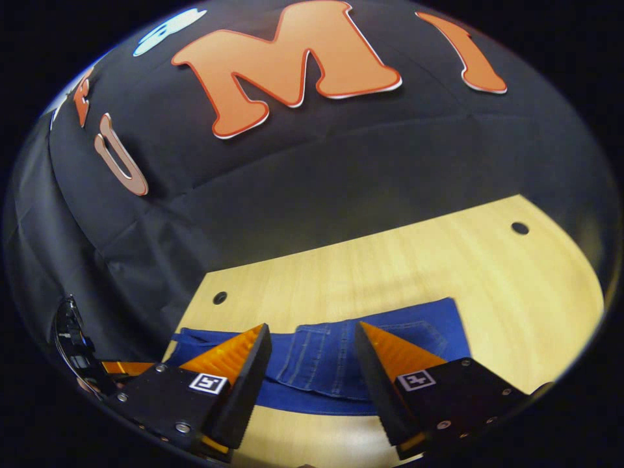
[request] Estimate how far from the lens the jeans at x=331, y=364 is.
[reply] 0.273 m
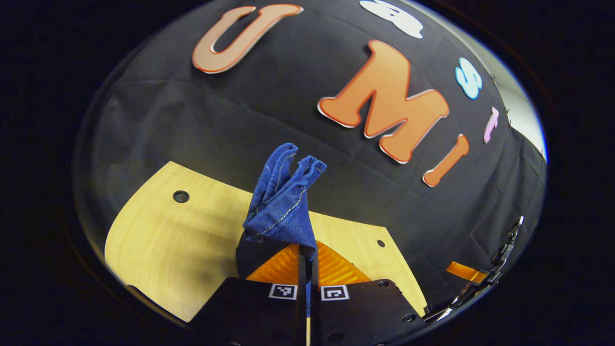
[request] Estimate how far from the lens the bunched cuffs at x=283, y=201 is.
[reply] 0.118 m
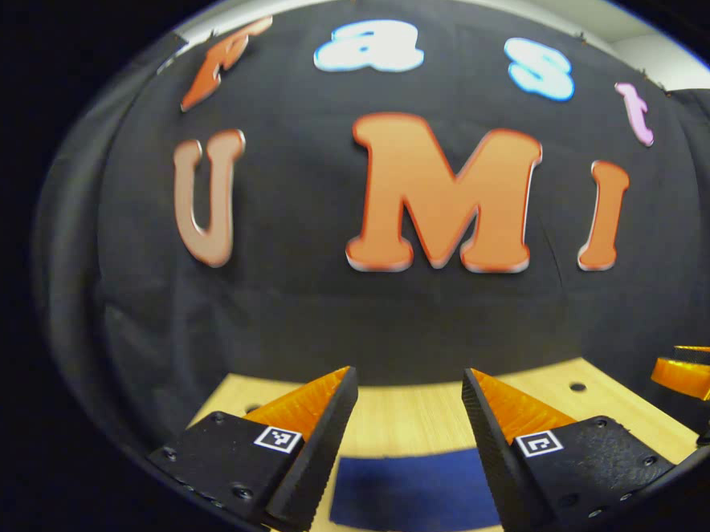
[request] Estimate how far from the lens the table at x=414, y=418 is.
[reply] 0.494 m
